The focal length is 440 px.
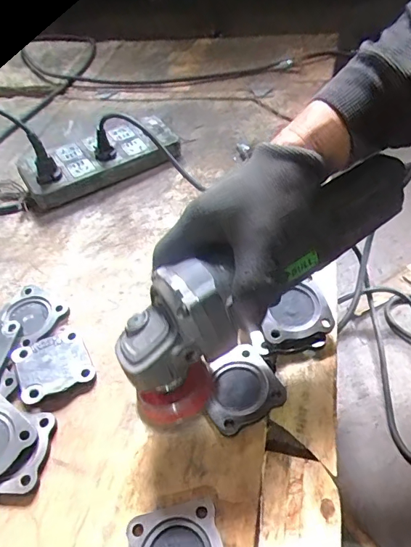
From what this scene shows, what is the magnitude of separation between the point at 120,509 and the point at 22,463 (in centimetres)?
9.5

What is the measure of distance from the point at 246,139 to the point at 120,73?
33.6 cm

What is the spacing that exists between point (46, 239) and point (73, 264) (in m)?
0.067

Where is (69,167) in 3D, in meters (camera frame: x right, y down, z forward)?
(-0.191, -0.148, 0.611)

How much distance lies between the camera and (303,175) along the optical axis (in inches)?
11.98

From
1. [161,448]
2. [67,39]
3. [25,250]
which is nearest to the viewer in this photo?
[161,448]

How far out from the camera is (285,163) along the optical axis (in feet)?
1.002

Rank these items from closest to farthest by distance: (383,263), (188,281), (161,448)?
(188,281), (161,448), (383,263)

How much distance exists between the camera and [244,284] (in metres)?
0.298

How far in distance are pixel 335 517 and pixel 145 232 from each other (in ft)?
1.220

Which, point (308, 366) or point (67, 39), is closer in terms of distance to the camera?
point (308, 366)

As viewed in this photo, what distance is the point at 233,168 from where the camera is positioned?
624mm

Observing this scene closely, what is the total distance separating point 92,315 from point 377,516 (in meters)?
0.351

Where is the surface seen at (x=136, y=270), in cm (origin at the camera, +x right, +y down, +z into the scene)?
(-8.2, -0.4, 51.3)

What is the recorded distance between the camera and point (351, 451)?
46.1 cm

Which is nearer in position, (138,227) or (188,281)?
(188,281)

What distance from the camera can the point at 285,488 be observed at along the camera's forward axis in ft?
1.117

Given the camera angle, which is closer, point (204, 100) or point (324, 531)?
point (324, 531)

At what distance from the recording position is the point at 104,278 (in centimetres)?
51.4

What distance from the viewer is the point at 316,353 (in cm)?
41.5

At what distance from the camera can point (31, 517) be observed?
0.353 meters

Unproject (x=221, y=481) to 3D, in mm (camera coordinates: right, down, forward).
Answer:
(13, 169, 354)

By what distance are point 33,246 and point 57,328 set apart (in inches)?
5.63
